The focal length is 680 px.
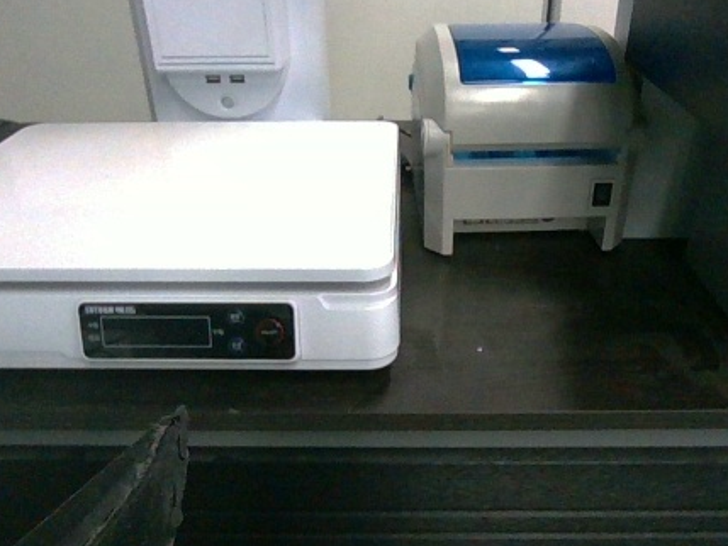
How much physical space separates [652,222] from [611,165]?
79 mm

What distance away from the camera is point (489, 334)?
48.9cm

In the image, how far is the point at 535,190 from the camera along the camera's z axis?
1.833 feet

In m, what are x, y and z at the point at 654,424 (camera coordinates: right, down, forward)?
(0.180, 0.095, 0.417)

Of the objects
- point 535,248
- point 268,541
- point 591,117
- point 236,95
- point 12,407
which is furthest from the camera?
point 236,95

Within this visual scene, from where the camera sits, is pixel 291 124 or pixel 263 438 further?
pixel 291 124

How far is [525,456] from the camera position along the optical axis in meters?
0.43

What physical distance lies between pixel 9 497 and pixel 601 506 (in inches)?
15.42

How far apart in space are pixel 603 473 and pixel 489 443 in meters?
0.08

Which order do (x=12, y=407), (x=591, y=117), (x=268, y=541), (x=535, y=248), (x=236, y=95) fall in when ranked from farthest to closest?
1. (x=236, y=95)
2. (x=535, y=248)
3. (x=591, y=117)
4. (x=268, y=541)
5. (x=12, y=407)

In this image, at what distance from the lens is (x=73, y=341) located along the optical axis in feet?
1.39

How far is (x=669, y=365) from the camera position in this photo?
0.45 m

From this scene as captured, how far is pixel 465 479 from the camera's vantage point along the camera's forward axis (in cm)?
44.2

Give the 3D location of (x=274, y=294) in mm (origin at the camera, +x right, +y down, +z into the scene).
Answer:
(-53, 13, 408)

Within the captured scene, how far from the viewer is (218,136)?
616mm

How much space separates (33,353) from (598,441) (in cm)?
35.4

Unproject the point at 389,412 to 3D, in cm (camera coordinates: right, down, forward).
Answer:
(1.6, 8.6, 41.8)

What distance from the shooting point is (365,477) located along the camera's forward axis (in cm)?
44.4

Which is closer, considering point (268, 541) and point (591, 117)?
point (268, 541)

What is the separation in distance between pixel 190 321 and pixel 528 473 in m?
0.23

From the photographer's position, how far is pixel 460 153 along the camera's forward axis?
551 mm

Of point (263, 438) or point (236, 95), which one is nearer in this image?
point (263, 438)

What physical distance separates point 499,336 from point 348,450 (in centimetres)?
13.6
